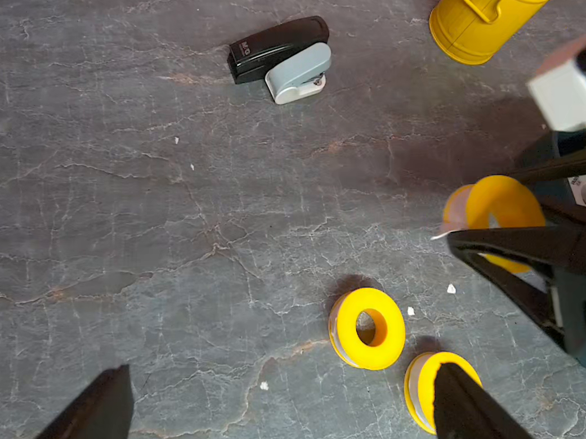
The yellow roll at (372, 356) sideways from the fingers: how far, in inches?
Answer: Right 2.9 in.
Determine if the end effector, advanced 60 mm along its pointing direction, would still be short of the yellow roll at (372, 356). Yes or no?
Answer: Yes.
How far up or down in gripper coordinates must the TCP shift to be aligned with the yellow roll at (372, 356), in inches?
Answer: Down 6.6 in.
